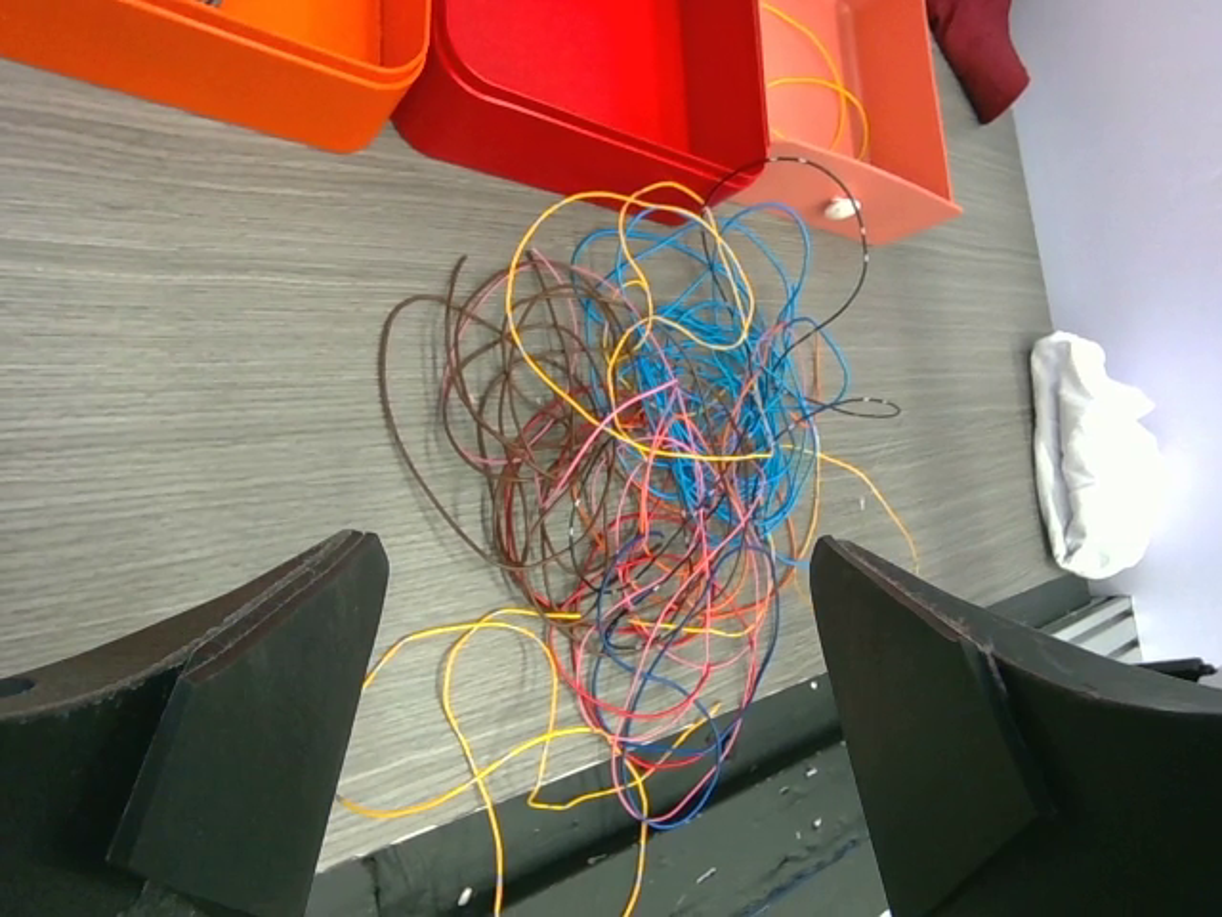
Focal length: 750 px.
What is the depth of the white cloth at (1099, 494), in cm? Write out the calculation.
Physical size ≈ 20.7 cm
Opposite edges: (1094, 343), (1103, 578)
Size in pixels = √((1103 − 1094)² + (578 − 343)²) = 235 px
Distance from the camera = focal length × physical size ÷ size in pixels = 750 × 20.7 ÷ 235 = 66.1 cm
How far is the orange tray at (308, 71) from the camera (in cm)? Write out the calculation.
Physical size ≈ 11.6 cm
Opposite edges: (73, 76), (415, 76)
Size in pixels = 415 − 73 = 342 px
Distance from the camera = focal length × physical size ÷ size in pixels = 750 × 11.6 ÷ 342 = 25.4 cm
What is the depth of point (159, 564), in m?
0.254
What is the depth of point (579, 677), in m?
0.345
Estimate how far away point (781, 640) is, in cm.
43.3
